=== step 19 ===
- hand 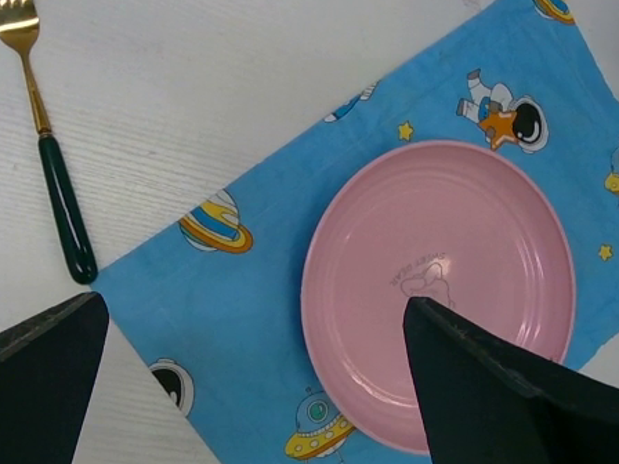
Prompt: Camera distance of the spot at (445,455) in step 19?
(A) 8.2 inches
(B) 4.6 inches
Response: (B)

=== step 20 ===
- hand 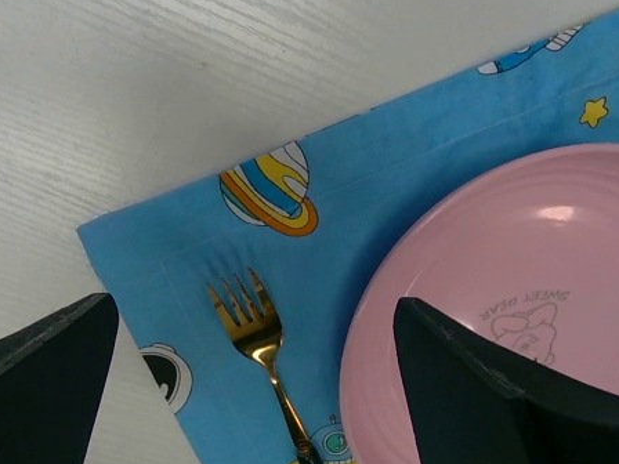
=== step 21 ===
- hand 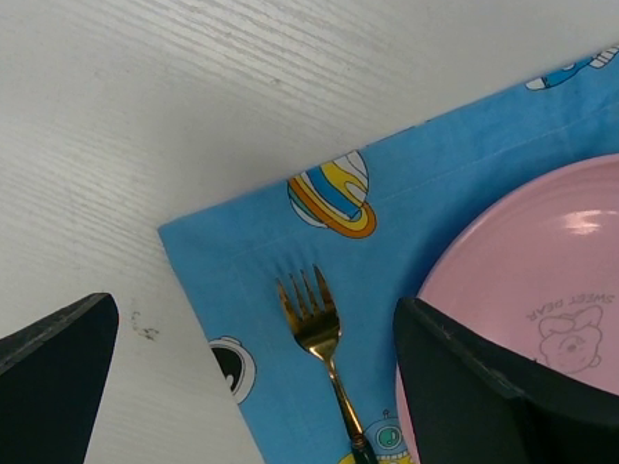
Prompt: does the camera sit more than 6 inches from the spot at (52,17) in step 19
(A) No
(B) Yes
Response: (B)

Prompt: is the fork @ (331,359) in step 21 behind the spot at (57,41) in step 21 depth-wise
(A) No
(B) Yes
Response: (B)

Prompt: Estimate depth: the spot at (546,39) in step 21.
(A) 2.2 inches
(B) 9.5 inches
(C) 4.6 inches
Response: (B)

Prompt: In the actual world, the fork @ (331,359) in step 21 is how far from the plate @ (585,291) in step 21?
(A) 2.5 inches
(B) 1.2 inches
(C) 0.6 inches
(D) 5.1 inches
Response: (D)

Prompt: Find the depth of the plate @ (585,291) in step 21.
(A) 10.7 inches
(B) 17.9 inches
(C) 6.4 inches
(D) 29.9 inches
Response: (A)

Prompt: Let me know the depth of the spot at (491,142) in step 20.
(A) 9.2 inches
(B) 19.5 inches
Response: (A)

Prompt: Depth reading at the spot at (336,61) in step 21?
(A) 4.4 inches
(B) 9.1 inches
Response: (B)

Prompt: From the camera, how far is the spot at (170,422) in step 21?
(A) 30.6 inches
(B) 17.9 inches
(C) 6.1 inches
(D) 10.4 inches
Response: (D)

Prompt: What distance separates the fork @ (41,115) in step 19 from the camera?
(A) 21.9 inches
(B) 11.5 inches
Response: (B)

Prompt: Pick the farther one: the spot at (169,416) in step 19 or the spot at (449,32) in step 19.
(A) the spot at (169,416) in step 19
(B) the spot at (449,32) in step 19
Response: (B)

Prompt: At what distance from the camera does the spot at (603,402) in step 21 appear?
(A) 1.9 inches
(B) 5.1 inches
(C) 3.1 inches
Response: (C)

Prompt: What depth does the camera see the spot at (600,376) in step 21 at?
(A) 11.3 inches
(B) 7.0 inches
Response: (A)

